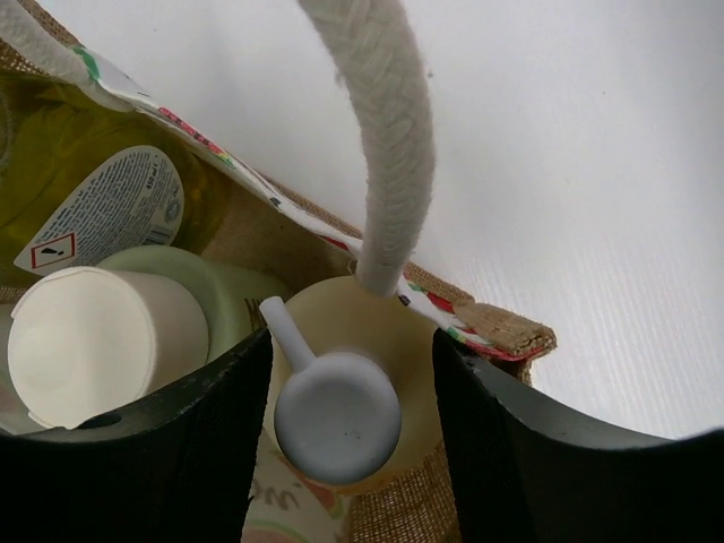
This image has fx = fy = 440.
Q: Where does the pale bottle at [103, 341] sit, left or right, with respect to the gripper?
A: left
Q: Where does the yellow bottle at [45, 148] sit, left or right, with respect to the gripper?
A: left
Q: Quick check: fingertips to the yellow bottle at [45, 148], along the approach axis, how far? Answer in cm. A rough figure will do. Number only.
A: 4
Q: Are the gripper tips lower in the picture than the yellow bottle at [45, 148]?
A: yes
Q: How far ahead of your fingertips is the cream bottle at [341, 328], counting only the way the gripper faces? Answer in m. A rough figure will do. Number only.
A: 0.01
